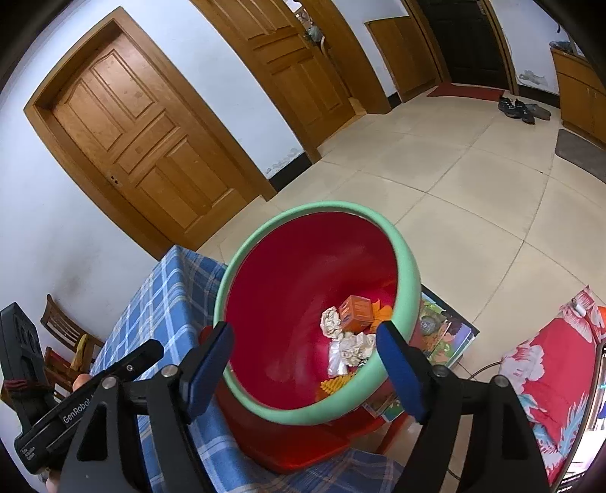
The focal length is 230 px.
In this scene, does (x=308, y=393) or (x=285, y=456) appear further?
(x=308, y=393)

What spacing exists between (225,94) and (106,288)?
163.6 centimetres

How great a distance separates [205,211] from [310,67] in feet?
5.136

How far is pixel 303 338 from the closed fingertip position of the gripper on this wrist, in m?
0.305

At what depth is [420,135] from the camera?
4.011 feet

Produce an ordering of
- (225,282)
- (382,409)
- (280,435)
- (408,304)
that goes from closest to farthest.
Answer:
(408,304)
(280,435)
(225,282)
(382,409)

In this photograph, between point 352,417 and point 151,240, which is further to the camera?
point 151,240

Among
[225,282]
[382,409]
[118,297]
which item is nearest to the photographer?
[225,282]

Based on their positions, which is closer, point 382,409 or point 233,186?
point 382,409

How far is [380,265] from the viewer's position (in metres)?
0.328

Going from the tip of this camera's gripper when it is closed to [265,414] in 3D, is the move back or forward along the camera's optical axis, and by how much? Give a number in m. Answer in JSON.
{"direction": "forward", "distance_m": 0.038}

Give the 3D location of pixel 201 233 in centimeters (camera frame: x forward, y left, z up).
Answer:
(173.7, 82.4, 24.1)

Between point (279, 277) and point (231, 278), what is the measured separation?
0.253 ft

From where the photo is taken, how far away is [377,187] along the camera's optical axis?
44.39 inches

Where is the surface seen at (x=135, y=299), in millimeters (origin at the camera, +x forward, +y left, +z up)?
(421, 380, -81)

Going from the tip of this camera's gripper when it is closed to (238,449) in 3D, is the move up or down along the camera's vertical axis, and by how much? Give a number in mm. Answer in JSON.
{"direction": "down", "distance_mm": 116}

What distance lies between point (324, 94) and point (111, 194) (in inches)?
76.47

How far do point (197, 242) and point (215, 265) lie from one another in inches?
56.17

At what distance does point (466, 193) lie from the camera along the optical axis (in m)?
0.799

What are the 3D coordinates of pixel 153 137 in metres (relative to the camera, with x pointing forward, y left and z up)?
(1.209, 1.059, 0.890)

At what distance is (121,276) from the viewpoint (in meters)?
1.341

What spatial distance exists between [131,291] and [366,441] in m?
1.808

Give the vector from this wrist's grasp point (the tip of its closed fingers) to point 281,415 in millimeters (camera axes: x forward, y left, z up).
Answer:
(28, 19, -85)

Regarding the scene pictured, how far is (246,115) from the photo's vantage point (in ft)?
4.130

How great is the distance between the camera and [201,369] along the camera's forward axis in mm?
77

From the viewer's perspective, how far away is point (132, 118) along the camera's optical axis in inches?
41.34

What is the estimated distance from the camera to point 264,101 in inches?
49.44
